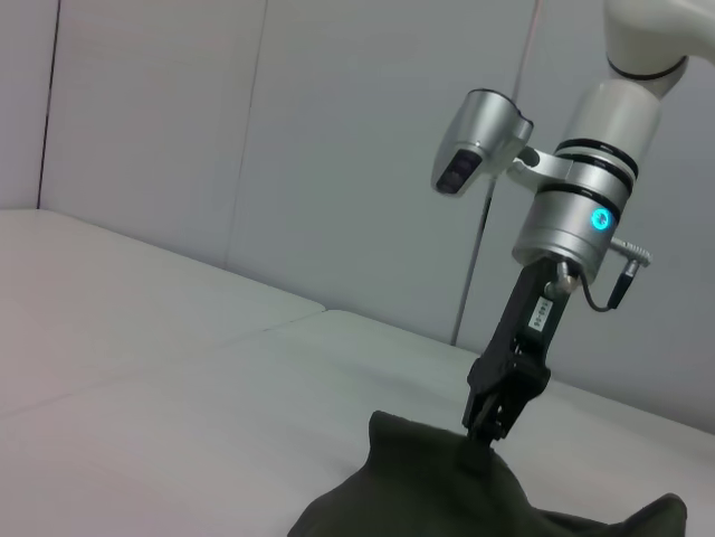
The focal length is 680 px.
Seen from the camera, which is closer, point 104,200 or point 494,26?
point 494,26

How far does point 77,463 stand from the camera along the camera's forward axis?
447 millimetres

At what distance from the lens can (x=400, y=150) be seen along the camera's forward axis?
845 millimetres

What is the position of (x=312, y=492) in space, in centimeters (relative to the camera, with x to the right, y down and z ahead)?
(-2.6, 15.1, 46.8)

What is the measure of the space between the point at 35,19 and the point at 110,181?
0.836 feet

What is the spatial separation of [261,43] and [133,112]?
24.1 centimetres

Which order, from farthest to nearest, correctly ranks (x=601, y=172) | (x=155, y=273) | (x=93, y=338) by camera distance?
(x=155, y=273) > (x=93, y=338) > (x=601, y=172)

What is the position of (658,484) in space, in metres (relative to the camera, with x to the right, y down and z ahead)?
(0.266, 0.183, 0.592)

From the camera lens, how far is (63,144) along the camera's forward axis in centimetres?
108.1

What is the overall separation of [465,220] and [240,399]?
14.75 inches

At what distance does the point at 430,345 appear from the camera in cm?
84.6

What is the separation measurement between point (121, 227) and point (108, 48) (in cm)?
26.5

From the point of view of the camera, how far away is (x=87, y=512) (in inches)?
15.83

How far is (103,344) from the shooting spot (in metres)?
0.643

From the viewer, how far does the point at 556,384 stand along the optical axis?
0.804 m

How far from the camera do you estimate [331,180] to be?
89.5 cm

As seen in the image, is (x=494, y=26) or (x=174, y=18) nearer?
(x=494, y=26)
